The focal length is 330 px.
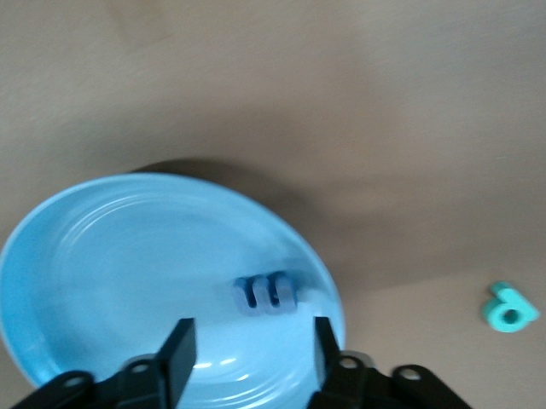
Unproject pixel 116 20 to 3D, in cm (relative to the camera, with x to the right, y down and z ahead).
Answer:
(-7.3, -8.6, 15.1)

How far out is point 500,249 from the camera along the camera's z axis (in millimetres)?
187

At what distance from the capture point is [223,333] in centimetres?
21.0

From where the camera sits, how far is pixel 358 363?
114 mm

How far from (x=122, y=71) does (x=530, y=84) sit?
0.195 metres

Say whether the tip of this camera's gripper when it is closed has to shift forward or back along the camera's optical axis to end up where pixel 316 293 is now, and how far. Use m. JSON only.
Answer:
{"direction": "forward", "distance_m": 0.022}

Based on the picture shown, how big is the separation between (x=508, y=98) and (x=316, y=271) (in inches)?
4.99

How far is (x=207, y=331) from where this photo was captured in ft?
0.689

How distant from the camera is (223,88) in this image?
16.0cm

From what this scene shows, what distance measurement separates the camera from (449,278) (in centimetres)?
19.5

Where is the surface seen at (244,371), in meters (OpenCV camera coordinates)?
(-0.021, 0.109, 0.219)

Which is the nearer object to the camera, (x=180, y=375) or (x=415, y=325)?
(x=180, y=375)

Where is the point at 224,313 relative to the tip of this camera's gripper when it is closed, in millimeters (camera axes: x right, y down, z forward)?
(-21, 3, 40)

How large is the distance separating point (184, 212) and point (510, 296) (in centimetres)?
19.4

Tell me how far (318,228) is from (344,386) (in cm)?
9.7

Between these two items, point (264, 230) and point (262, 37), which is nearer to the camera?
point (262, 37)

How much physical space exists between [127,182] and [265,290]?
93mm

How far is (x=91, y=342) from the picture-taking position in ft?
0.702

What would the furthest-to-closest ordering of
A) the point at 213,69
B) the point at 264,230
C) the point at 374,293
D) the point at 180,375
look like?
the point at 374,293, the point at 264,230, the point at 213,69, the point at 180,375

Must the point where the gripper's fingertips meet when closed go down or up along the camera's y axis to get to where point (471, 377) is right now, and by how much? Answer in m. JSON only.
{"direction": "down", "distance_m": 0.053}

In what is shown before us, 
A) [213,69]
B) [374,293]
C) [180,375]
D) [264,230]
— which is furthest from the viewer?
[374,293]

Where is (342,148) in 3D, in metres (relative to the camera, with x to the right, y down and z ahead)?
(0.034, -0.030, 0.169)

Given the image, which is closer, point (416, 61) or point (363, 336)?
point (416, 61)

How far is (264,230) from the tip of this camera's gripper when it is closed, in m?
0.052

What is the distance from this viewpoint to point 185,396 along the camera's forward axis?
0.749 ft

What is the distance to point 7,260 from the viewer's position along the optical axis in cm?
17.0
